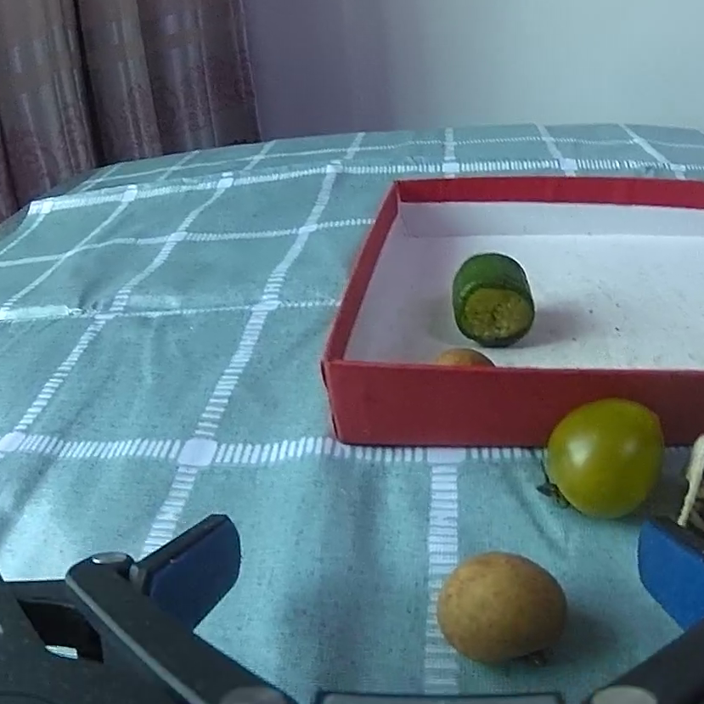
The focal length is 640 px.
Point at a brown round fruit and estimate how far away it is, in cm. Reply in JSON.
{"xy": [502, 606], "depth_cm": 13.8}
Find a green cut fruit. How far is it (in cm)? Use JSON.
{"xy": [492, 299], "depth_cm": 24.7}
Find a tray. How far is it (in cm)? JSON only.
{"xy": [662, 284], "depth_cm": 30.1}
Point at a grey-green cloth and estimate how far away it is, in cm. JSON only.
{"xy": [110, 376], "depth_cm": 25.8}
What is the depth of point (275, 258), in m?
0.347
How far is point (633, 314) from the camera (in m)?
0.278
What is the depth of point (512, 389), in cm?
19.3
